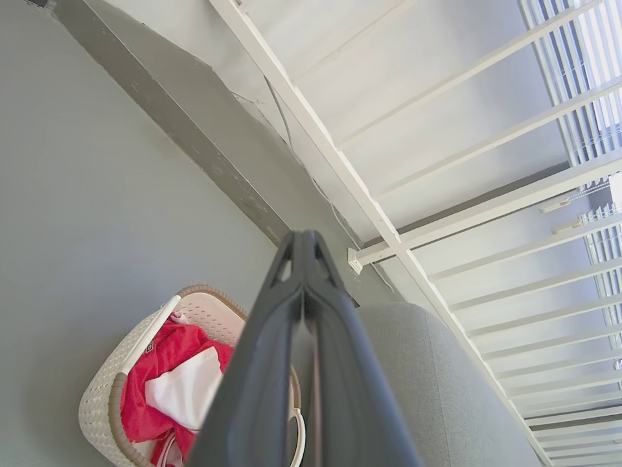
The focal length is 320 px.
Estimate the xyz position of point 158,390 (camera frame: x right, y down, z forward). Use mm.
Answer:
(-205, 210, 414)

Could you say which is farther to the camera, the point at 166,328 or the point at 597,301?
the point at 597,301

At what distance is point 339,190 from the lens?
3.657 ft

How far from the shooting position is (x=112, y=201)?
1.691ft

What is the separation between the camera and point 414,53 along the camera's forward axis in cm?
83.8

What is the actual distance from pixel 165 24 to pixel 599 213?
124.9 centimetres

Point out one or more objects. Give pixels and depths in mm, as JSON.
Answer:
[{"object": "basket", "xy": [103, 403], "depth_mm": 301}]

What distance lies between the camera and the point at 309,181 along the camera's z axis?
1.05 meters

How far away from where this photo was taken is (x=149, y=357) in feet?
1.35

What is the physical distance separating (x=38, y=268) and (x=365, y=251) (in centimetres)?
86.2

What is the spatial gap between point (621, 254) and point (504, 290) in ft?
1.14

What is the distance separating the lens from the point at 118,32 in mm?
566

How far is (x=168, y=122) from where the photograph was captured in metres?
0.66

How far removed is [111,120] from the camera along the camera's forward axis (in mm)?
570

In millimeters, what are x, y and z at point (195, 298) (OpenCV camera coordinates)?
(-168, 94, 452)

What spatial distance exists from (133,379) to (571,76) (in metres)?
1.03

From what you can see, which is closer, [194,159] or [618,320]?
[194,159]

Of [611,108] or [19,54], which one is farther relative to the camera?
[611,108]
